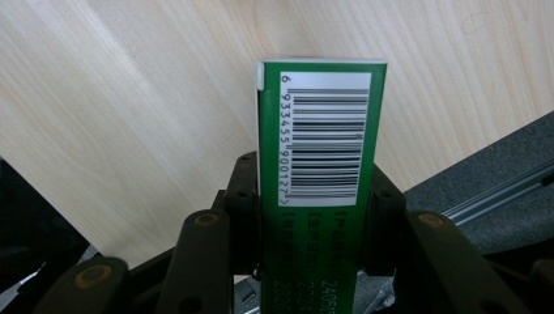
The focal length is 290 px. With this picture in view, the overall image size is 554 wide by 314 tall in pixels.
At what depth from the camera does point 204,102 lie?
9.22 inches

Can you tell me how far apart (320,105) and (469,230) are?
50.14 inches

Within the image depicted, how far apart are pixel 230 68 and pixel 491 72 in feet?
0.71

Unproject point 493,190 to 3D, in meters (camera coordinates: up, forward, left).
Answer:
(-0.122, 1.015, -0.781)

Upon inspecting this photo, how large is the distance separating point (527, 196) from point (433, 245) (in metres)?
1.31

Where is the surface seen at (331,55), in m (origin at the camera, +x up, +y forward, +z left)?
(0.081, 0.227, -0.044)

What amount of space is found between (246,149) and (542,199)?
1.27 meters

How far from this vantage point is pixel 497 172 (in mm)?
990

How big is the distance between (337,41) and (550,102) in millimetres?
196

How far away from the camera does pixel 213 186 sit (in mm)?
259

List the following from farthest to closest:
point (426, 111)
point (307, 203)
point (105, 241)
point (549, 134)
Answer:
point (549, 134), point (105, 241), point (426, 111), point (307, 203)

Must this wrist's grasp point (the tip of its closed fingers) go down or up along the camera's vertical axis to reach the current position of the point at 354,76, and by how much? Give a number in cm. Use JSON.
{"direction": "up", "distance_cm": 2.5}

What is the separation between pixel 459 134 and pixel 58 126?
34.6 centimetres

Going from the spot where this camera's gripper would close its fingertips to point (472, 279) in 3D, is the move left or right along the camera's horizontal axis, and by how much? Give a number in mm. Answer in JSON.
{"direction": "right", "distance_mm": 27}

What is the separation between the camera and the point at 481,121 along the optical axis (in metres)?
0.25

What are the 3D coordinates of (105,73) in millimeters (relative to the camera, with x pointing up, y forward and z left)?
(66, 224, 136)

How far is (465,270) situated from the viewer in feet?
0.18

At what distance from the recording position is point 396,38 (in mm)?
224

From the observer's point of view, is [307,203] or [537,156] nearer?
[307,203]

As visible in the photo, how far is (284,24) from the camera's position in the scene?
217 millimetres

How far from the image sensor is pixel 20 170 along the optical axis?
0.809 feet

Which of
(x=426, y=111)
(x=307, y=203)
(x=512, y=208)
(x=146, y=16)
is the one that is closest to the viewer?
(x=307, y=203)

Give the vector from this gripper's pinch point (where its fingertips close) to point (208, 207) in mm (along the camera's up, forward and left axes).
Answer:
(-41, 153, 73)

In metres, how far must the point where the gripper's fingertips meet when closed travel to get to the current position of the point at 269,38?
0.15

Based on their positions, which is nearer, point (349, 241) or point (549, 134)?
point (349, 241)

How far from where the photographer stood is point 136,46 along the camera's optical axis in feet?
0.72

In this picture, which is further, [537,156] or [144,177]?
[537,156]
